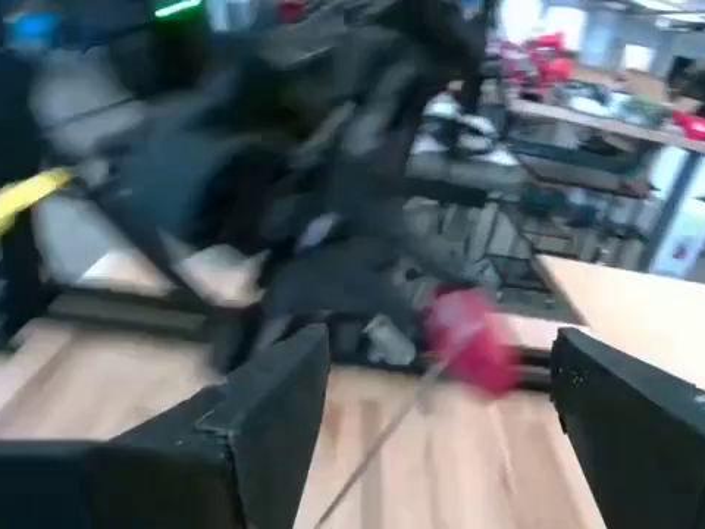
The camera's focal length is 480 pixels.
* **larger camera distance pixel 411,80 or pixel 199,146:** pixel 411,80
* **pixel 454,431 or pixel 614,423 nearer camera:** pixel 614,423
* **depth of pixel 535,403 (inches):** 22.6
